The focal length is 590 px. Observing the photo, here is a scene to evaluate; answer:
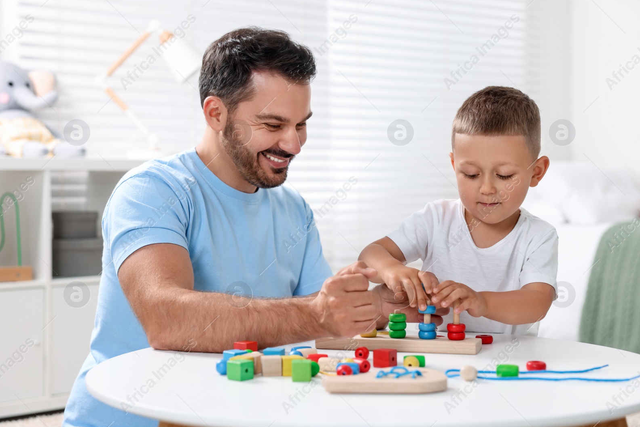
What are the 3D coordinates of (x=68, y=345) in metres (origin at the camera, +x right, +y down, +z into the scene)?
(-0.87, 0.45, 2.05)

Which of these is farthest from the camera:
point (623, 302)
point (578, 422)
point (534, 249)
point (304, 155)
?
point (304, 155)

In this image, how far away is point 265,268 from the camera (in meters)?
1.28

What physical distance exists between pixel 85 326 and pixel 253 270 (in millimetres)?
1102

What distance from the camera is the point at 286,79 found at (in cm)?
125

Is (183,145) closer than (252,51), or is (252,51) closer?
(252,51)

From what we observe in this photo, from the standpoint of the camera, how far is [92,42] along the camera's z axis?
2.43m

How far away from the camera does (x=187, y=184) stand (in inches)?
47.0

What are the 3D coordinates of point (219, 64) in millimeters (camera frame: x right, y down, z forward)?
(-221, -327, 1309)

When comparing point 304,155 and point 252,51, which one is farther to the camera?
point 304,155

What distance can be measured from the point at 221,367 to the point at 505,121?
739 mm

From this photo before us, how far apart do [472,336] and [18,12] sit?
2.13 m

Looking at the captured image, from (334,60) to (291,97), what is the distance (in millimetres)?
1818

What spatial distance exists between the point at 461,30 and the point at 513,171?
7.89 feet

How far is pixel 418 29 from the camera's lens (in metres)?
3.22

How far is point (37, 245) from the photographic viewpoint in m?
2.10

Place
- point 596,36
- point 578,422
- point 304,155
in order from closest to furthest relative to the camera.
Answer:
point 578,422 → point 304,155 → point 596,36

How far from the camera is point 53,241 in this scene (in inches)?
83.9

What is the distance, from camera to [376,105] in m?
3.08

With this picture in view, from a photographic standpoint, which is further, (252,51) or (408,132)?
(408,132)

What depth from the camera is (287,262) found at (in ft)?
4.43

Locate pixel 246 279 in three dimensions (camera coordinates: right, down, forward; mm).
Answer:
(-153, 136, 1233)

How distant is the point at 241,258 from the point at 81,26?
1651mm
